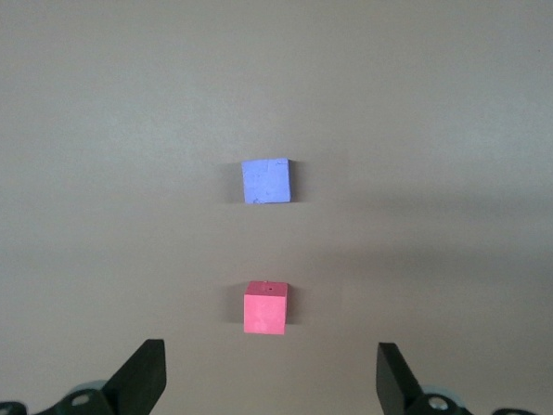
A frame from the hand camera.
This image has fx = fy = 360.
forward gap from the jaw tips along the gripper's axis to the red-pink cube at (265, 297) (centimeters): 35
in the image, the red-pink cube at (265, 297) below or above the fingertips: above
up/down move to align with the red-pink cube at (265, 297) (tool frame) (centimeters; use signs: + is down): 7
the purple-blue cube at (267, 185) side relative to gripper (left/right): left
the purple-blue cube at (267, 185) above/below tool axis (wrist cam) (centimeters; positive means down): -9
